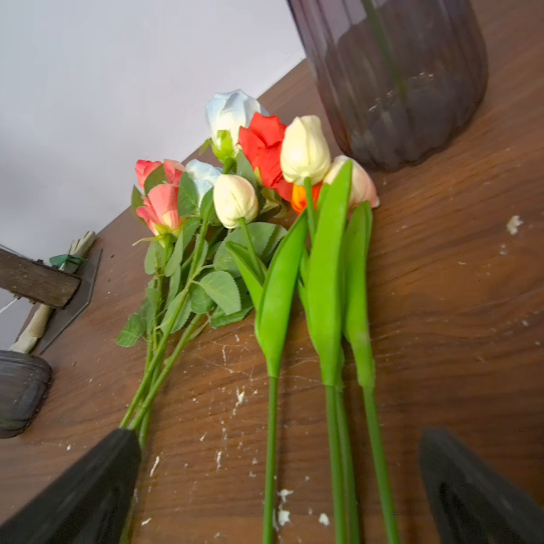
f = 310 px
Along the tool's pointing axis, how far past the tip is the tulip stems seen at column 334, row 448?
35 mm
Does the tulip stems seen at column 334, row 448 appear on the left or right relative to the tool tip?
Right
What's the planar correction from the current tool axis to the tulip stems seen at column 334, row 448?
Right 28 mm, down 48 mm
